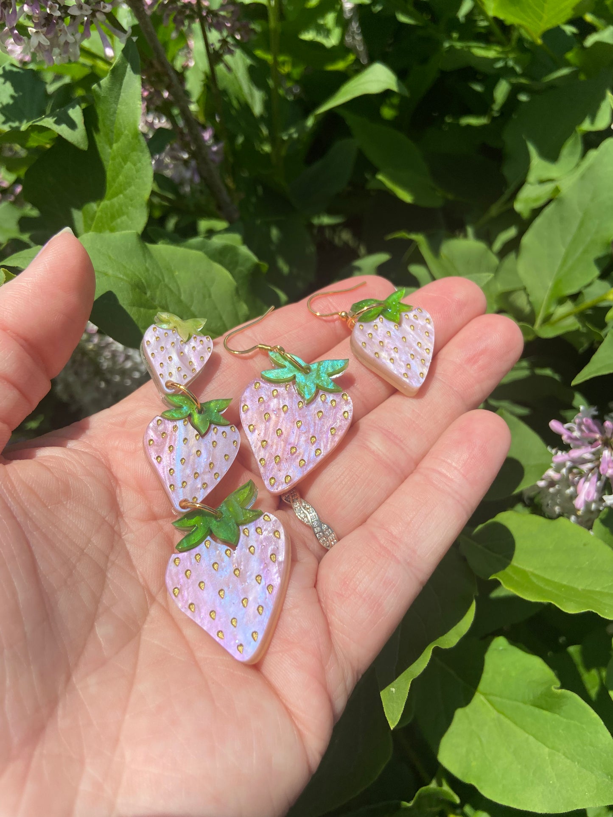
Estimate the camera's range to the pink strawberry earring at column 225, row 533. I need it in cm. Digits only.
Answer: 21.6
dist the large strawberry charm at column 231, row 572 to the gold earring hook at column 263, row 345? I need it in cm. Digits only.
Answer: 6.5
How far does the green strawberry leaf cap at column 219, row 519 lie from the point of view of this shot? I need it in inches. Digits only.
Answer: 8.6
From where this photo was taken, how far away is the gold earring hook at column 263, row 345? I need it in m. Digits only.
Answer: 0.250
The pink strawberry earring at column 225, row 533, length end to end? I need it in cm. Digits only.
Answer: 8.3
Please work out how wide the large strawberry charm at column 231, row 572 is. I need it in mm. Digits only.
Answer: 28
